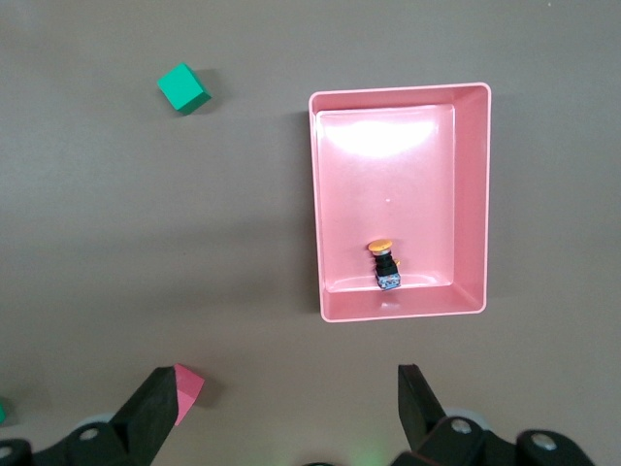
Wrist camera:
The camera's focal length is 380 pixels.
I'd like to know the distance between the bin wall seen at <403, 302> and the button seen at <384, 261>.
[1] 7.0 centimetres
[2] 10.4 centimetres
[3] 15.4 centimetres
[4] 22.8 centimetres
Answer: [1] 7.0 centimetres
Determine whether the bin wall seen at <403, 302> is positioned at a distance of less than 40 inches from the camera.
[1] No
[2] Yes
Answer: [2] Yes
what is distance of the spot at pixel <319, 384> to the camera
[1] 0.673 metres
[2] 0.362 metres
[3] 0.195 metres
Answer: [1] 0.673 metres
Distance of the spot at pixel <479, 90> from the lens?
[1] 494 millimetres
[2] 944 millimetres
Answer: [1] 494 millimetres
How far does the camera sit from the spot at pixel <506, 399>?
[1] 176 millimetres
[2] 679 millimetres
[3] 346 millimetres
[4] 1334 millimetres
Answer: [2] 679 millimetres
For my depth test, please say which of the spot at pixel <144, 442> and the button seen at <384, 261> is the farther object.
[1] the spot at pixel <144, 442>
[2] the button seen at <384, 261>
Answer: [2] the button seen at <384, 261>
